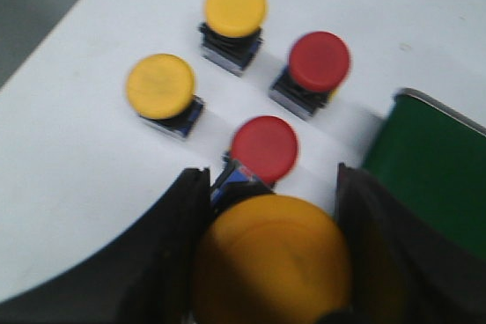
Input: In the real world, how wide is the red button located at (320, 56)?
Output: 3.6 centimeters
